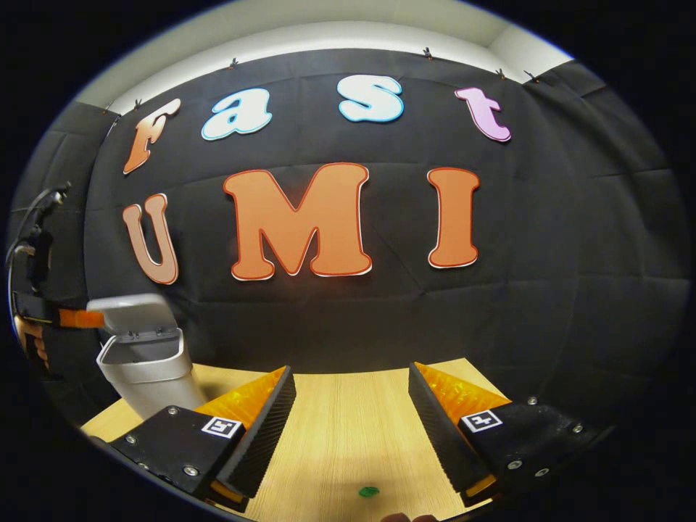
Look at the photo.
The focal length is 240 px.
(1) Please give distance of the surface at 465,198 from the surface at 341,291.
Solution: 444 millimeters.
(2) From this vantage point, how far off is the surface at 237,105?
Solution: 471 millimeters.
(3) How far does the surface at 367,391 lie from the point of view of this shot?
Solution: 540 millimeters.
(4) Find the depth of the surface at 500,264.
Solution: 606 millimeters.
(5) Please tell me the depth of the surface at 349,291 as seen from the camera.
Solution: 574 millimeters.
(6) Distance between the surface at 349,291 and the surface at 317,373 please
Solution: 314 millimeters.
